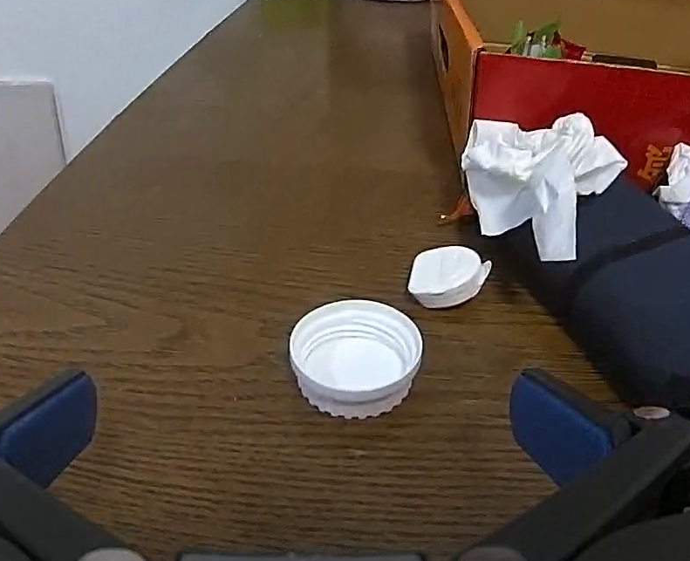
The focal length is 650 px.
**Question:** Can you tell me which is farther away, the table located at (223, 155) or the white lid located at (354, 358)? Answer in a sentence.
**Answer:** Of the two, the table located at (223, 155) and the white lid located at (354, 358), the farther is the table.

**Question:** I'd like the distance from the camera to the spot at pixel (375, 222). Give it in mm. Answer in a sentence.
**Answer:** The spot at pixel (375, 222) sits 294 millimeters from the camera.

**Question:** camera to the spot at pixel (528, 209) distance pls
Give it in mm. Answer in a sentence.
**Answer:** The distance from the camera to the spot at pixel (528, 209) is 234 millimeters.

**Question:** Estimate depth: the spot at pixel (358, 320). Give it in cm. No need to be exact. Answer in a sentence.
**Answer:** The camera sees the spot at pixel (358, 320) at a depth of 22 centimeters.

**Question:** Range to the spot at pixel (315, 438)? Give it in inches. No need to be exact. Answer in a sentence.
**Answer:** From the lens, the spot at pixel (315, 438) is about 8 inches away.

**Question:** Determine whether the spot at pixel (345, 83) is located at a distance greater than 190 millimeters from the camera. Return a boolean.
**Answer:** True

